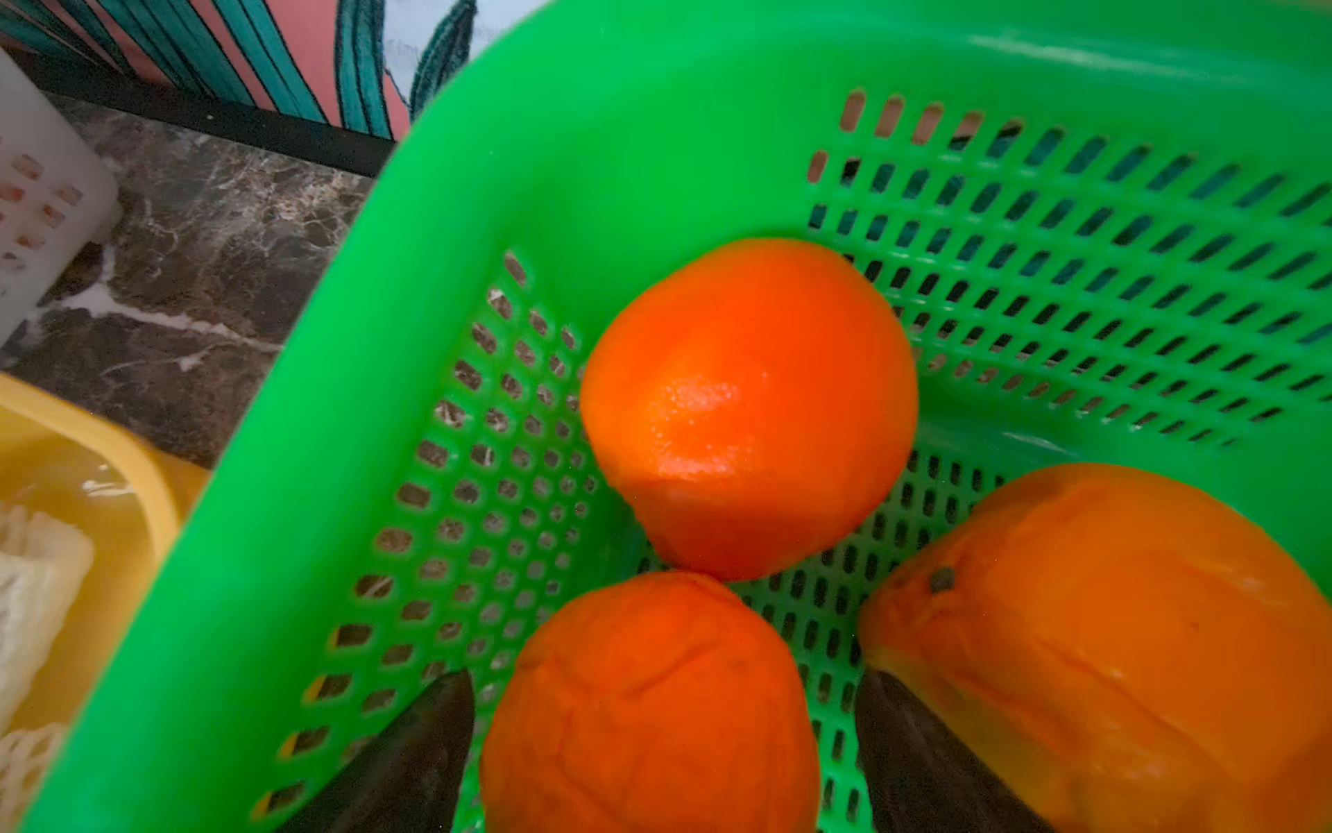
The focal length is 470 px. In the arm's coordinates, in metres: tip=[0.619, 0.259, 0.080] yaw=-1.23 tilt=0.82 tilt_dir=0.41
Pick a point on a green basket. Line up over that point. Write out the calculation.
Green basket: pixel (288, 504)
Where the gripper would land: (662, 694)
Gap right in the image ≈ -0.050 m
Gap up in the image ≈ 0.027 m
Image right, in the arm's axes = (cos(yaw), sin(yaw)) = (cos(-1.23), sin(-1.23)) = (0.334, -0.942)
Image up, in the arm's axes = (-sin(yaw), cos(yaw)) = (0.942, 0.334)
Move = gap right × image right + gap up × image up = -0.050 × (0.334, -0.942) + 0.027 × (0.942, 0.334) = (0.009, 0.056) m
Goal = tip + move = (0.619, 0.259) + (0.009, 0.056) = (0.628, 0.315) m
Distance to move = √(0.009² + 0.056²) = 0.057 m
Lined up before the move (within 0.02 m)? 0.057 ≥ 0.02, so no
